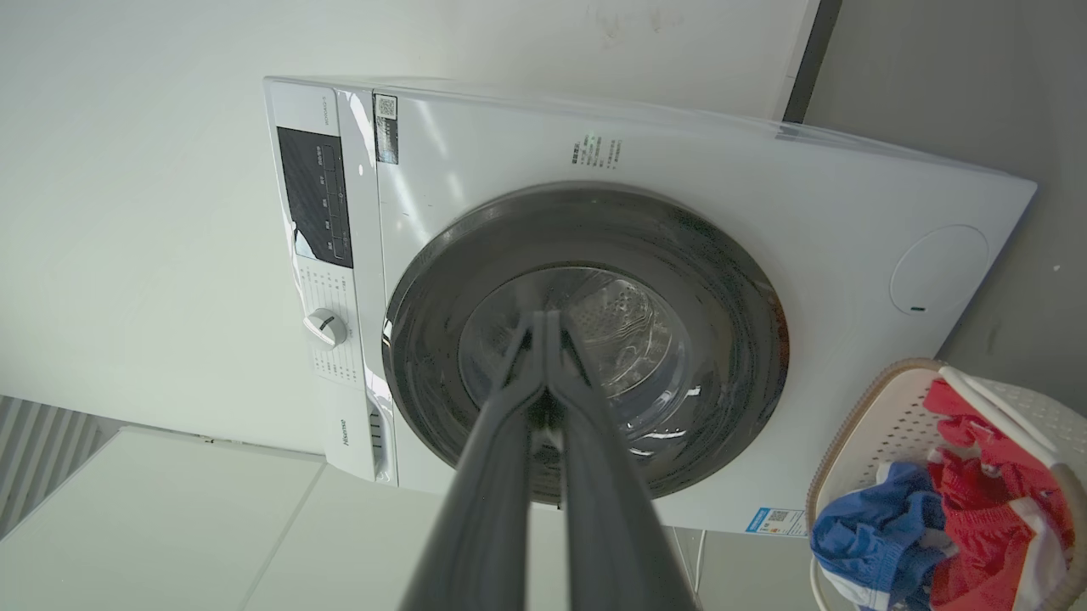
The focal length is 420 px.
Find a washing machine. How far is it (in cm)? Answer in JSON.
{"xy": [757, 253], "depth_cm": 45.9}
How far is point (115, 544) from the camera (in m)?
1.215
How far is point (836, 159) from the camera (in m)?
0.410
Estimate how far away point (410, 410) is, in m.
0.559
